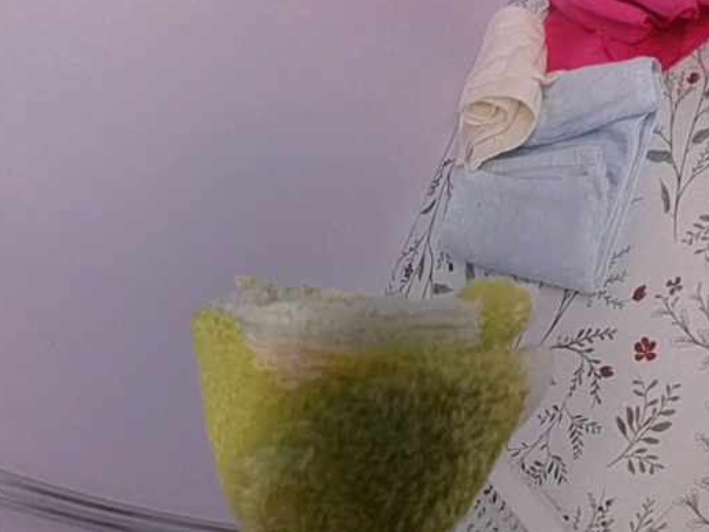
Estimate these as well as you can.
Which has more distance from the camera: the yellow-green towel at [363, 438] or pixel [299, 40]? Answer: pixel [299, 40]
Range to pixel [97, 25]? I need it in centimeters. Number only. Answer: 35.6
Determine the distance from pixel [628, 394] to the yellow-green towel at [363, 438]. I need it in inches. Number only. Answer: 10.6
